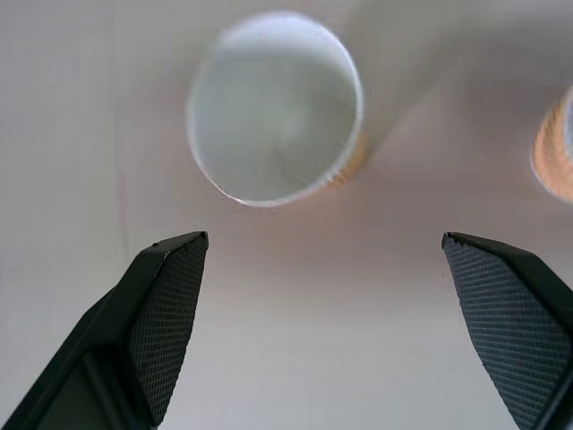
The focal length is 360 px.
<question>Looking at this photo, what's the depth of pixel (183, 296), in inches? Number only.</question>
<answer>3.3</answer>
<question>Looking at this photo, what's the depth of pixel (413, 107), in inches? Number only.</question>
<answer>8.0</answer>
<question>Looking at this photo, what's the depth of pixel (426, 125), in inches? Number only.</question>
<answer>7.9</answer>
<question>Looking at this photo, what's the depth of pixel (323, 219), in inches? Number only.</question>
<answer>8.8</answer>
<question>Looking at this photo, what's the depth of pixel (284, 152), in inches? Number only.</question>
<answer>9.1</answer>
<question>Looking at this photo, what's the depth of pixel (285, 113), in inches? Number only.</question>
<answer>8.5</answer>
